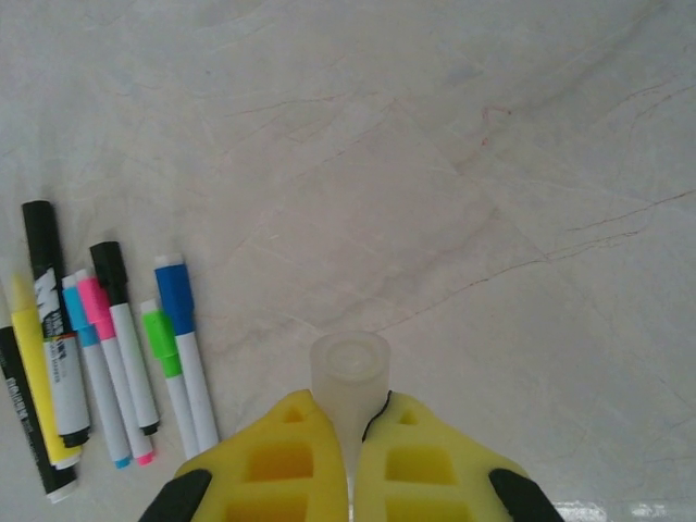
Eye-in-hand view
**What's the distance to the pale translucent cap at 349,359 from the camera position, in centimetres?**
8.1 cm

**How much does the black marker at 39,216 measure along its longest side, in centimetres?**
14.5 cm

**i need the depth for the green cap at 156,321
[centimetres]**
21.7 cm

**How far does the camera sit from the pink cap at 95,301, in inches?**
9.1 in

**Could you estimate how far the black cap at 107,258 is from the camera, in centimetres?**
22.9 cm

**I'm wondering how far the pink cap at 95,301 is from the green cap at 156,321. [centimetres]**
4.4 cm

